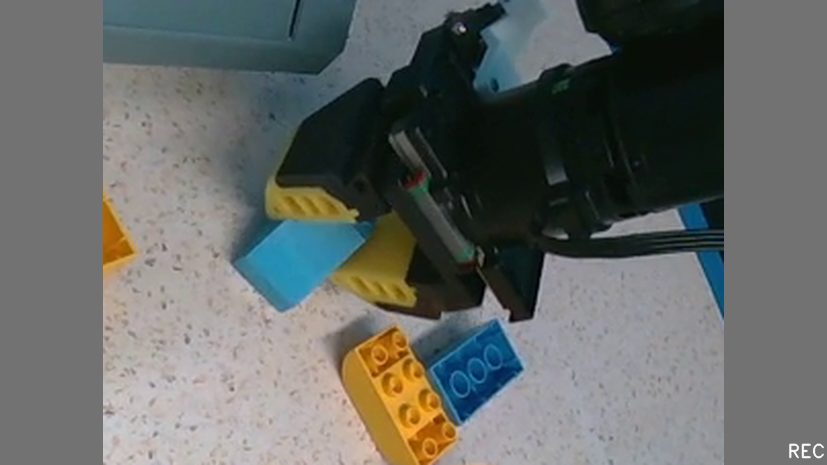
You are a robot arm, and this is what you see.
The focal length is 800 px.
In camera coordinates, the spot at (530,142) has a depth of 27.6 cm.
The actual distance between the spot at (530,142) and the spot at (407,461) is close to 15.6 cm.
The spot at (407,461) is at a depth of 34.9 cm.
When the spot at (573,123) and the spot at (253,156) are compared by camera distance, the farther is the spot at (253,156).
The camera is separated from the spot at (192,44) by 32.1 cm.
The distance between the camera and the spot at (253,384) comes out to 32.8 cm.
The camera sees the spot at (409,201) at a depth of 28.7 cm.
